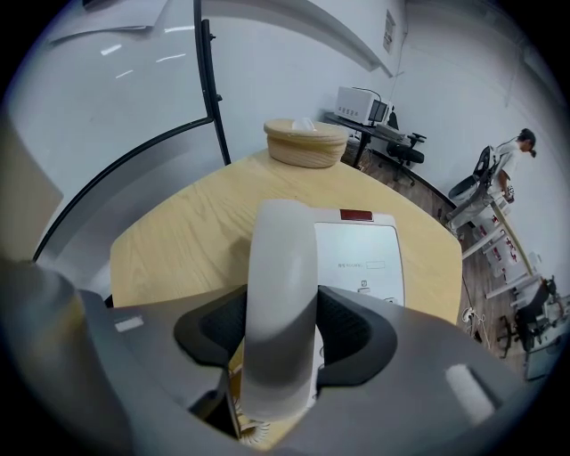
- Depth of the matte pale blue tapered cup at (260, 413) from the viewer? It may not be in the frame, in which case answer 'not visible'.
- not visible
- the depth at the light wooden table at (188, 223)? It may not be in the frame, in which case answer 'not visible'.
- About 20.5 cm from the camera.
